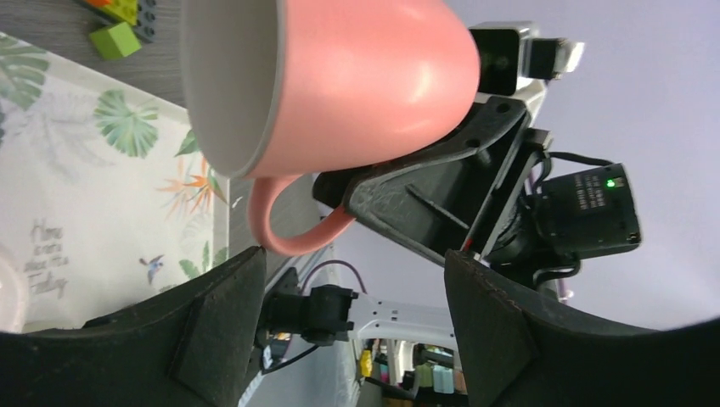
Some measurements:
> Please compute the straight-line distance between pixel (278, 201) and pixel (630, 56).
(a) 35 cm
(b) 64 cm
(b) 64 cm
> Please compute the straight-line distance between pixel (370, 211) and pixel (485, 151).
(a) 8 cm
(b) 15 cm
(a) 8 cm
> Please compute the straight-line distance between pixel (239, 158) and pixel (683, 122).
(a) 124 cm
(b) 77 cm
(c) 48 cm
(b) 77 cm
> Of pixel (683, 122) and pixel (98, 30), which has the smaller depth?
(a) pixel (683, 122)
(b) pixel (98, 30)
(b) pixel (98, 30)
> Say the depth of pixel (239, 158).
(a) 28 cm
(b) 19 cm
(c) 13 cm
(c) 13 cm
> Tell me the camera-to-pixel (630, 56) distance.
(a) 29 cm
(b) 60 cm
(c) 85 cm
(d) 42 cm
(b) 60 cm
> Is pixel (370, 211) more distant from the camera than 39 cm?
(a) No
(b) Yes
(a) No
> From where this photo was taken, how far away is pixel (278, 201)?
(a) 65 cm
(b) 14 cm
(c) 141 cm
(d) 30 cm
(a) 65 cm
